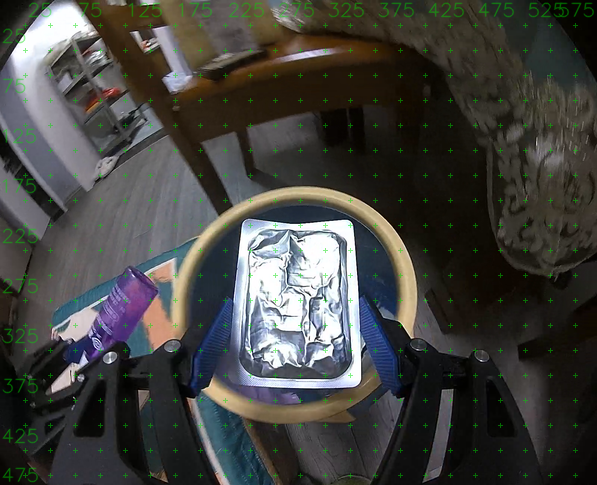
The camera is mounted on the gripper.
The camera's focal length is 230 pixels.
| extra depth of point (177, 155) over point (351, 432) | 69.5 cm |
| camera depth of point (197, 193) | 77.0 cm |
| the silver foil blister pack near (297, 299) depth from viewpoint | 11.6 cm |
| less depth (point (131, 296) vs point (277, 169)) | point (131, 296) |
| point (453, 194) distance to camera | 54.3 cm |
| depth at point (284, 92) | 23.6 cm |
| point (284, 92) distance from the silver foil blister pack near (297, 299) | 24.5 cm |
